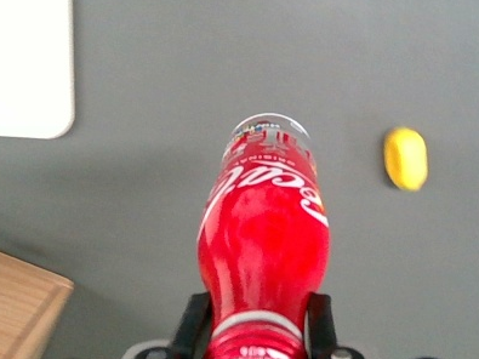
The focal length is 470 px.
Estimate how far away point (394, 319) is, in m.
0.711
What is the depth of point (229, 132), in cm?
60.6
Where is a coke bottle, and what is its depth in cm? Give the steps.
Position in the image: (262, 244)
Endpoints: (204, 282), (320, 282)
Span in the image = 320 - 204 = 116 px
Real span ≈ 4.0 cm
Depth = focal length * real span / span in the image = 470 * 4.0 / 116 = 16.2 cm
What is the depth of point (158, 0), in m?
0.556
